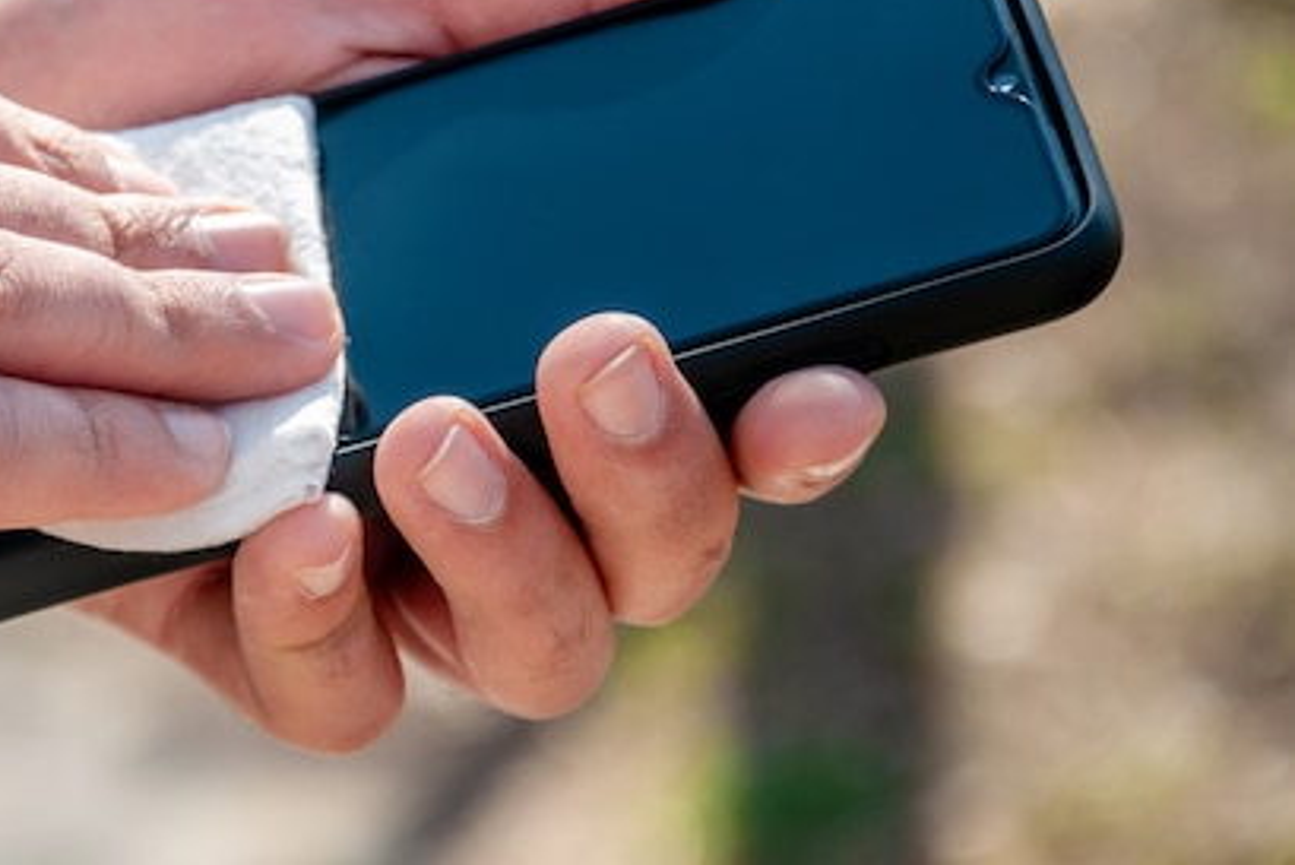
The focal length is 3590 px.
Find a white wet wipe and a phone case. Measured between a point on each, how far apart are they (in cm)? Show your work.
White wet wipe: at (258, 426), depth ≈ 41.7 cm
Phone case: at (713, 372), depth ≈ 41.9 cm
Offset across the image ≈ 5.4 cm
Depth offset = 41.9 - 41.7 = 0.2 cm
Total distance = √(offset across the image² + depth offset²) = √(5.4² + 0.2²) = 5.4 cm
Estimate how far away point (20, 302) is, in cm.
39.8
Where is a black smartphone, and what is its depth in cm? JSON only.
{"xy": [669, 210], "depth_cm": 43.4}
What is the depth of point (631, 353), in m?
0.41
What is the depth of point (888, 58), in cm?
43.9
